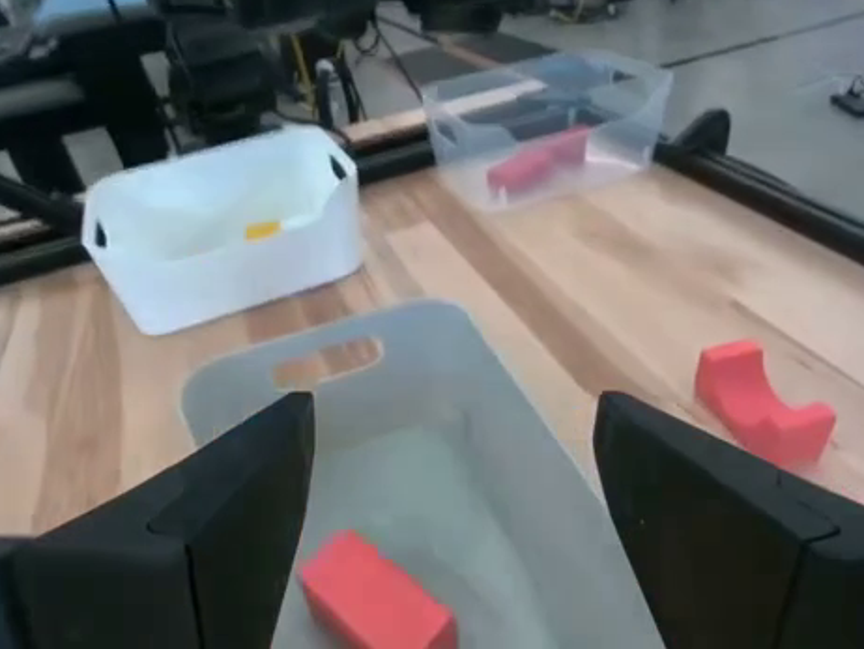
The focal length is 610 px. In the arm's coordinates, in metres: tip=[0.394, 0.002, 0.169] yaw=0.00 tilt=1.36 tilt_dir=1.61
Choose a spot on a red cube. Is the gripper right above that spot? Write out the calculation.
Red cube: at (369, 603)
Going straight down, the gripper lands: below the picture
Offset right in the picture ≈ -0.047 m
Offset up in the picture ≈ 0.051 m
Picture right, in the arm's axes = (cos(yaw), sin(yaw)) = (cos(0.00), sin(0.00)) = (1.000, 0.000)
Picture up, in the arm's axes = (-sin(yaw), cos(yaw)) = (0.000, 1.000)
Move = offset right × picture right + offset up × picture up = -0.047 × (1.000, 0.000) + 0.051 × (0.000, 1.000) = (-0.047, 0.051) m
Target = tip + move = (0.394, 0.002) + (-0.047, 0.051) = (0.347, 0.053) m
Length of the move = √((-0.047)² + 0.051²) = 0.069 m
Lined up (within 0.02 m)? 0.069 ≥ 0.02, so no
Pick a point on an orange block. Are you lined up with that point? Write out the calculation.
Orange block: at (777, 431)
Going straight down, the gripper lands: below the picture
Offset right in the picture ≈ 0.140 m
Offset up in the picture ≈ 0.123 m
Picture right, in the arm's axes = (cos(yaw), sin(yaw)) = (cos(0.00), sin(0.00)) = (1.000, 0.000)
Picture up, in the arm's axes = (-sin(yaw), cos(yaw)) = (0.000, 1.000)
Move = offset right × picture right + offset up × picture up = 0.140 × (1.000, 0.000) + 0.123 × (0.000, 1.000) = (0.140, 0.123) m
Target = tip + move = (0.394, 0.002) + (0.140, 0.123) = (0.534, 0.125) m
Length of the move = √(0.140² + 0.123²) = 0.186 m
Lined up (within 0.02 m)? 0.186 ≥ 0.02, so no
